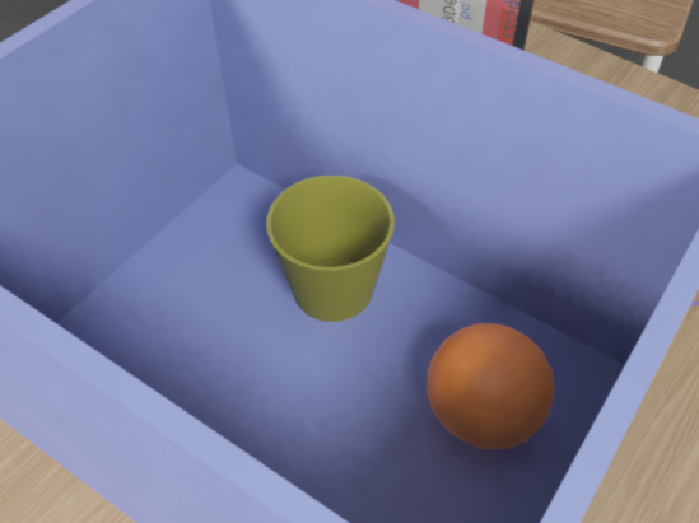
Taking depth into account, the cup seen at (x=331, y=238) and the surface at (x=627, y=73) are 389 millimetres apart.
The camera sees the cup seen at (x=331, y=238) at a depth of 616 millimetres.
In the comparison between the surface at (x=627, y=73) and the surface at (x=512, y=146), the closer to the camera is the surface at (x=512, y=146).
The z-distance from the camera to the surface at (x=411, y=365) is 570 millimetres.
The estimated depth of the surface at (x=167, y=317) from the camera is 598 millimetres.
